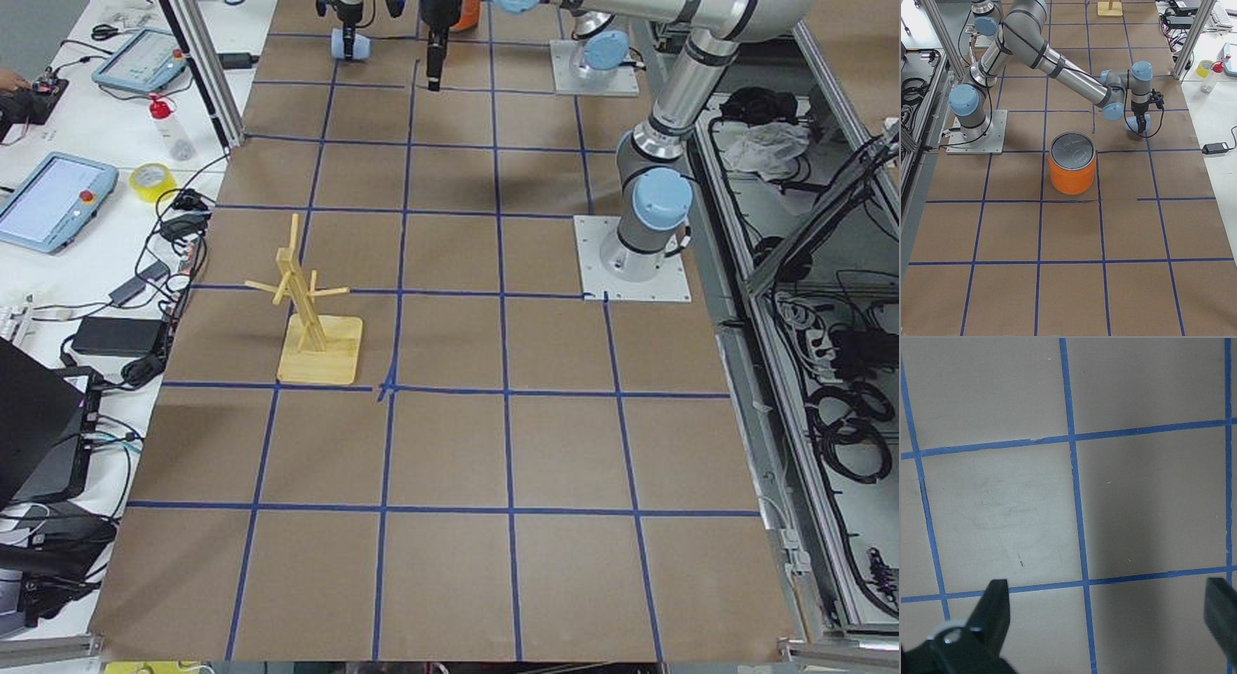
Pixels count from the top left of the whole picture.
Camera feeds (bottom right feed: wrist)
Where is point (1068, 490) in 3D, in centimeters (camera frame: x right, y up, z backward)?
(0.0, 2.5, -51.6)

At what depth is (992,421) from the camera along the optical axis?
0.498 meters

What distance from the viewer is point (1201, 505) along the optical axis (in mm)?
514

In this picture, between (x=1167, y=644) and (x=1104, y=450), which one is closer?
(x=1104, y=450)

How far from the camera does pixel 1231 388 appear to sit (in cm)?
47.8

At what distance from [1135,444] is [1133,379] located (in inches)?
3.78

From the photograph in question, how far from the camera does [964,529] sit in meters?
0.534

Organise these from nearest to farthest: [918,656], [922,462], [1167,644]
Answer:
[918,656] → [922,462] → [1167,644]

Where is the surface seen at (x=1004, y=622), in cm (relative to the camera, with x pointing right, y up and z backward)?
(-2.7, -4.9, -13.8)

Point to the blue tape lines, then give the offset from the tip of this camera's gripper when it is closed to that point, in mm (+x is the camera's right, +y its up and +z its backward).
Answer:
(1078, 512), offset (-2, 27, -364)

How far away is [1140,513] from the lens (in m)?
0.520

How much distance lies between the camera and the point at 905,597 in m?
0.560

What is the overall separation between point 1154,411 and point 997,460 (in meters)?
0.251

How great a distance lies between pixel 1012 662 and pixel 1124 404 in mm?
472

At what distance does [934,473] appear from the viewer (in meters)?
0.517

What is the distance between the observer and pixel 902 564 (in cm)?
54.9

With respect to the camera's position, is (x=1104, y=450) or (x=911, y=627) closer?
(x=1104, y=450)

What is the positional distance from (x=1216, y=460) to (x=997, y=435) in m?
0.340
